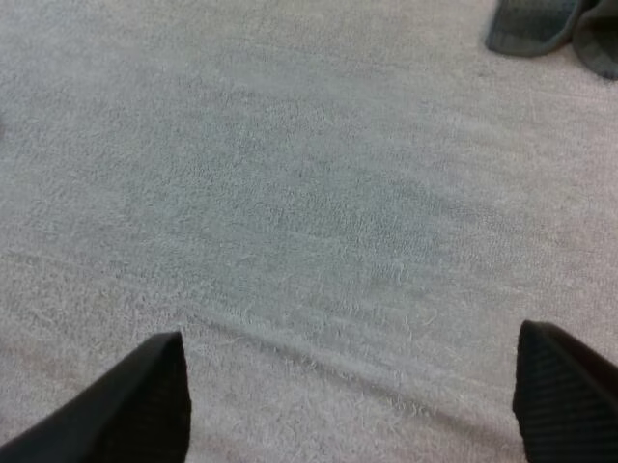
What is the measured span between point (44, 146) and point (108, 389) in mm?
459

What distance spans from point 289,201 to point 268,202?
15mm

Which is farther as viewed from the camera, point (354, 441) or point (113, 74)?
point (113, 74)

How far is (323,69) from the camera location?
0.484 meters

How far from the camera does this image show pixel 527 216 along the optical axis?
0.403 m

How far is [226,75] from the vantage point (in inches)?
19.53

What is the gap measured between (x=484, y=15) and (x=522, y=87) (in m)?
0.078

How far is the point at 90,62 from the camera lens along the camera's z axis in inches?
20.67

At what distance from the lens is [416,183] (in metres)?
0.425

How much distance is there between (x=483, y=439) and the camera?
0.346m

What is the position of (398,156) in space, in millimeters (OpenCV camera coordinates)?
(61, -63, 438)

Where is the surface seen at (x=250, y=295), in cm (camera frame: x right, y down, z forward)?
(-4.5, 3.8, 40.6)

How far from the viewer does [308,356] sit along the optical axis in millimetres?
382

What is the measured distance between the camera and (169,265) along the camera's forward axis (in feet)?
1.395

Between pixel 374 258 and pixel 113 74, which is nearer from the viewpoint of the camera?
pixel 374 258

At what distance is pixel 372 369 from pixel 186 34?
0.339m

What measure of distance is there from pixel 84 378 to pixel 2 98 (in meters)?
0.278

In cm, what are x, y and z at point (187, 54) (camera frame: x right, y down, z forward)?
(-11.1, -16.1, 51.2)

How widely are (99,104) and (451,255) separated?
0.319 metres

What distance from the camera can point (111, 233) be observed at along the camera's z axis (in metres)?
0.444
